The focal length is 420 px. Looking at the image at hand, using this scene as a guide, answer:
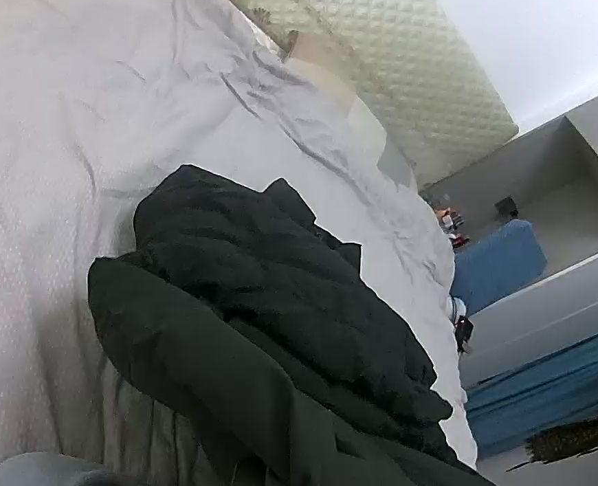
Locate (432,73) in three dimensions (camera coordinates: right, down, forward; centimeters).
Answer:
(48.5, -64.5, 143.5)

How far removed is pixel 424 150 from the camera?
167.2cm

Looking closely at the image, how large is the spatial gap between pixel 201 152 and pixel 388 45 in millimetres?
1020

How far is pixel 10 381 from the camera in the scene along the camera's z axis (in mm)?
275

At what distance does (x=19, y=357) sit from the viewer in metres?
0.291

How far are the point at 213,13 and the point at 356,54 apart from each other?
0.707 meters

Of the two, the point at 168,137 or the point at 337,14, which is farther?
the point at 337,14

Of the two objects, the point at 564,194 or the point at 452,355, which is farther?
the point at 564,194

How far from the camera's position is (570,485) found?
1.567 meters

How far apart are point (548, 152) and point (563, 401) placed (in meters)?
1.360

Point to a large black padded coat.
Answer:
(257,295)

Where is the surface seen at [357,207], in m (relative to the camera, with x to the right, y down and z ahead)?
(0.145, -0.090, 1.062)

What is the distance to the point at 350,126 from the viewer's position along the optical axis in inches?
48.60

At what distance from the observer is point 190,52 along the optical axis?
29.46 inches

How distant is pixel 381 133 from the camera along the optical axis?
4.400ft

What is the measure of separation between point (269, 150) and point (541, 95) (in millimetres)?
1372

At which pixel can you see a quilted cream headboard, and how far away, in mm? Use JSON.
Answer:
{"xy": [381, 27], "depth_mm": 1332}

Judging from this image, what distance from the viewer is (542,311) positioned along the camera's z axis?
1.745 m

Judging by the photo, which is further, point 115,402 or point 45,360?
point 115,402
